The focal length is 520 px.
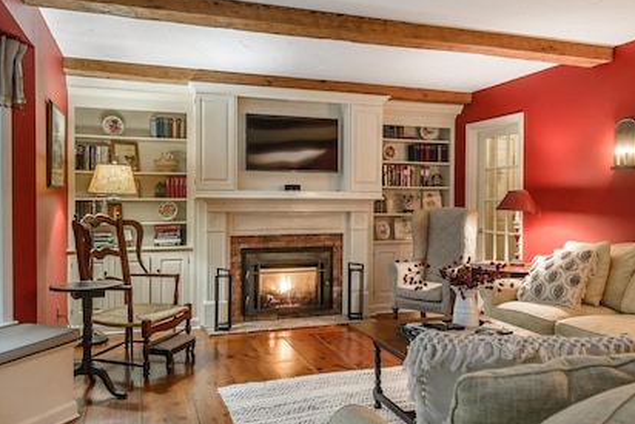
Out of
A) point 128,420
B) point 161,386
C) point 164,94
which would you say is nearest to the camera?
point 128,420

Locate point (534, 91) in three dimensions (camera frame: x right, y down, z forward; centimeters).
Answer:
(202, -112, 483)

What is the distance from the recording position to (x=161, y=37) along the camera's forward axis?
12.5 ft

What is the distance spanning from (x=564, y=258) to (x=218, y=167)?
3054 mm

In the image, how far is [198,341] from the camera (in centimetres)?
455

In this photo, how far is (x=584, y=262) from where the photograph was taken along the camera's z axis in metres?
3.61

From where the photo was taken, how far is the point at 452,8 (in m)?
3.23

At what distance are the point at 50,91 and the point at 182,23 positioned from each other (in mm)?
1189

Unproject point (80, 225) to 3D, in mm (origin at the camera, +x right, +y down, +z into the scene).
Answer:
(-1572, 92, 3459)

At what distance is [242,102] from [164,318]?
7.93 ft

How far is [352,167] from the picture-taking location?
5.33 m

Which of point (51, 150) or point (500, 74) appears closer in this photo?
point (51, 150)

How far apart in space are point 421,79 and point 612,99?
68.2 inches

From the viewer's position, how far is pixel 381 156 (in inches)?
217

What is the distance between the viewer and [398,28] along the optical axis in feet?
11.4

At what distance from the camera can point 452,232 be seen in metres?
5.04

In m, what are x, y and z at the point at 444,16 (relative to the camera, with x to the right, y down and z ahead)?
(0.83, -1.28, 3.38)

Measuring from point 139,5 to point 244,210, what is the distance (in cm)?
249

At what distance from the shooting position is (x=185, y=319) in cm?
403

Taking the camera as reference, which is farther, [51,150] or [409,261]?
[409,261]

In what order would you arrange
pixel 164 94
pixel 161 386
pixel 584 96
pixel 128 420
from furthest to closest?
pixel 164 94 > pixel 584 96 > pixel 161 386 > pixel 128 420

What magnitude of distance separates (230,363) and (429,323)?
166 centimetres

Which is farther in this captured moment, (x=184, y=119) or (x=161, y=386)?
(x=184, y=119)
